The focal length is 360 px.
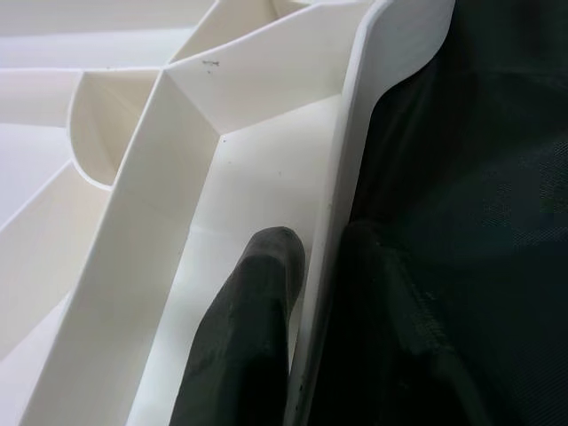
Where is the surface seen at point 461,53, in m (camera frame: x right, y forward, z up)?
(0.054, 0.117, 0.050)

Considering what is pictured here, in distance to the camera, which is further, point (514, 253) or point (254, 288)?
point (514, 253)

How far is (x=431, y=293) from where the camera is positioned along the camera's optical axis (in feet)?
0.214

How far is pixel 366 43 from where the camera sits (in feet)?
0.283

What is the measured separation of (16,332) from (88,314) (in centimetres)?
6.9

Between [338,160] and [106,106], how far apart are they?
105mm

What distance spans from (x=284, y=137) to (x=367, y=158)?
33mm

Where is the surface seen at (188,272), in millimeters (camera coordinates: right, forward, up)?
(-36, 127, -22)

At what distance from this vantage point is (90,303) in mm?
96

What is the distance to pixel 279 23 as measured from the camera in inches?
3.83

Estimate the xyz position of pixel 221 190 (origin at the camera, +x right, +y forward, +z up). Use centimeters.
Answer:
(-2.6, 13.6, 0.7)

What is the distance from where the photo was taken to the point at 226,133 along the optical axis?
0.479 feet

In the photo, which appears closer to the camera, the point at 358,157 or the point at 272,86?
the point at 358,157

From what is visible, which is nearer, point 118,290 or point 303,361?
point 303,361

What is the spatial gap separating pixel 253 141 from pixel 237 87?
2.2 centimetres

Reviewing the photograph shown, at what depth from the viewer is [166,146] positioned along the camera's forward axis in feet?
0.401

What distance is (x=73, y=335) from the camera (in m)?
0.092

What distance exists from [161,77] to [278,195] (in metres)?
0.055

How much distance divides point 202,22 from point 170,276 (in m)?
0.092

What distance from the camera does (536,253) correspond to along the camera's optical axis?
0.085 meters

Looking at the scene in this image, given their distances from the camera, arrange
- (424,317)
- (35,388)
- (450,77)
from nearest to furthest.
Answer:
(424,317) → (35,388) → (450,77)

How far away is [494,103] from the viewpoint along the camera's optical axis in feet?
0.341

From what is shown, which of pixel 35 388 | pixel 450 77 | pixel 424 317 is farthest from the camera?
pixel 450 77
